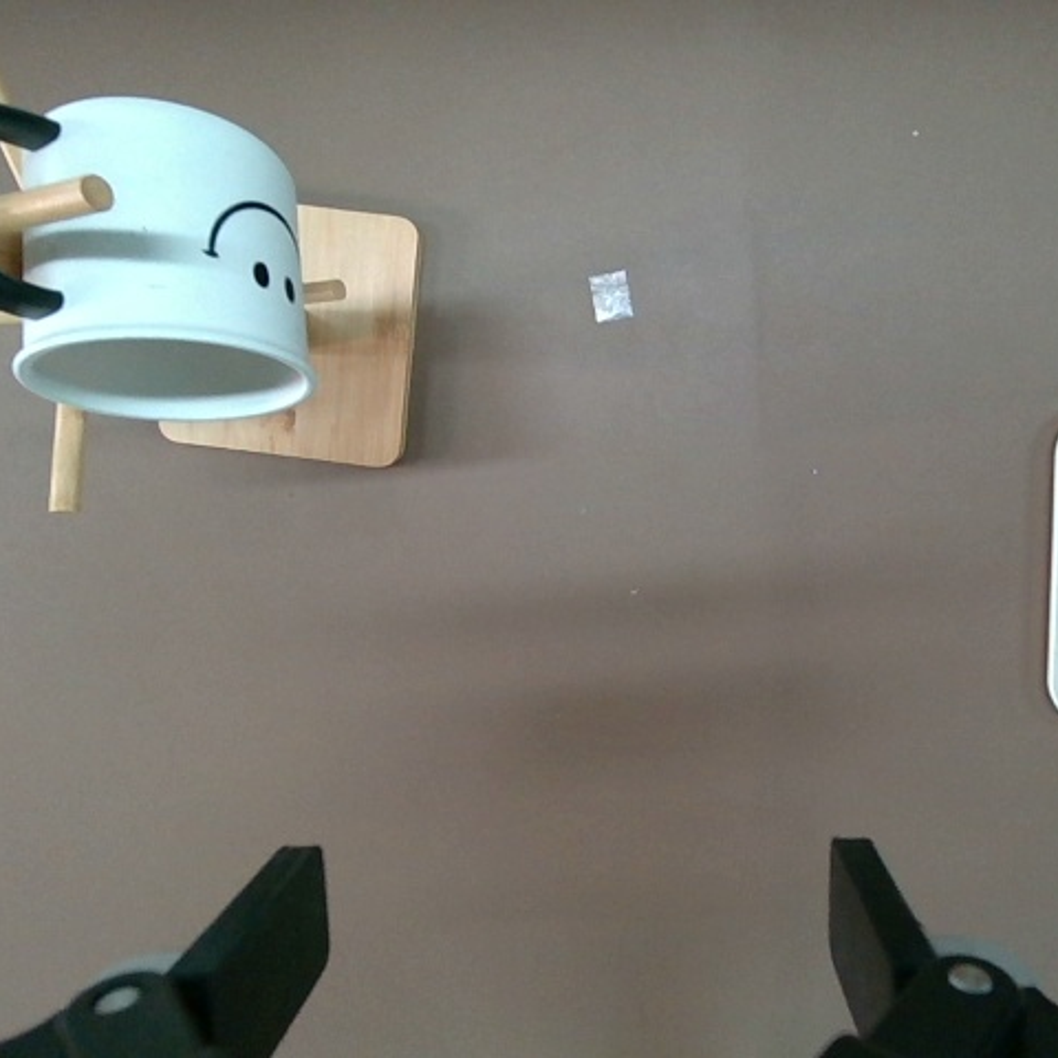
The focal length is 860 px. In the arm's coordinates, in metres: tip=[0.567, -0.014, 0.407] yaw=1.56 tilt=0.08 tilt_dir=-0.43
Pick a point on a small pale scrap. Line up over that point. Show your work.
Small pale scrap: pixel (609, 287)
Going straight down, the gripper lands at: (641, 534)
Gap right in the picture ≈ -0.018 m
Gap up in the picture ≈ 0.161 m
Picture right, in the arm's axes = (cos(yaw), sin(yaw)) = (cos(1.56), sin(1.56)) = (0.011, 1.000)
Picture up, in the arm's axes = (-sin(yaw), cos(yaw)) = (-1.000, 0.011)
Move = gap right * picture right + gap up * picture up = -0.018 * (0.011, 1.000) + 0.161 * (-1.000, 0.011) = (-0.161, -0.016) m
Goal = tip + move = (0.567, -0.014) + (-0.161, -0.016) = (0.406, -0.030) m
Distance to move = sqrt((-0.161)^2 + (-0.016)^2) = 0.162 m
Lined up before moving (within 0.02 m)? 0.162 >= 0.02, so no
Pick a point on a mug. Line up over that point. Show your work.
Mug: pixel (157, 303)
Going straight down, the gripper lands at: (641, 534)
Gap right in the picture ≈ -0.143 m
Gap up in the picture ≈ 0.122 m
Picture right, in the arm's axes = (cos(yaw), sin(yaw)) = (cos(1.56), sin(1.56)) = (0.011, 1.000)
Picture up, in the arm's axes = (-sin(yaw), cos(yaw)) = (-1.000, 0.011)
Move = gap right * picture right + gap up * picture up = -0.143 * (0.011, 1.000) + 0.122 * (-1.000, 0.011) = (-0.124, -0.142) m
Goal = tip + move = (0.567, -0.014) + (-0.124, -0.142) = (0.443, -0.156) m
Distance to move = sqrt((-0.124)^2 + (-0.142)^2) = 0.189 m
Lined up before moving (within 0.02 m)? 0.189 >= 0.02, so no
